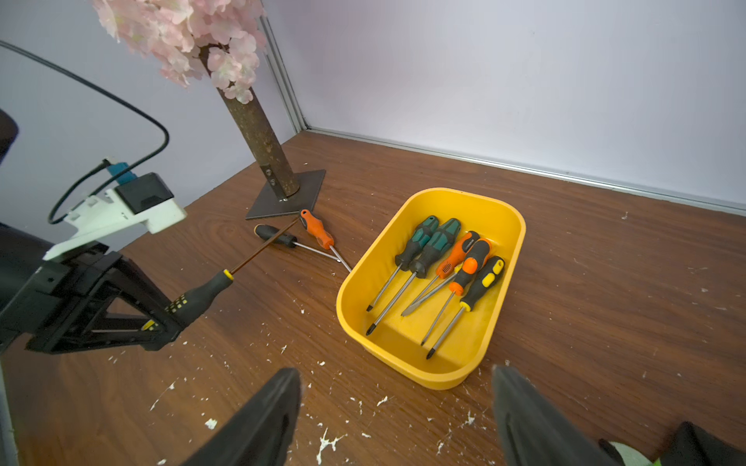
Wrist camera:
In a horizontally flipped copy of this photo, which side would the orange-handled screwdriver at (312, 224) be on compared with the black-and-yellow screwdriver at (493, 269), left or right?
Answer: right
Which one, the orange-handled screwdriver at (312, 224) or the black-and-yellow screwdriver at (493, 269), is not the rightmost of the two?
Answer: the orange-handled screwdriver
Suppose the planner mirrors the frame horizontally. Which side, left or right, holds the storage box at (485, 216)?
Answer: left
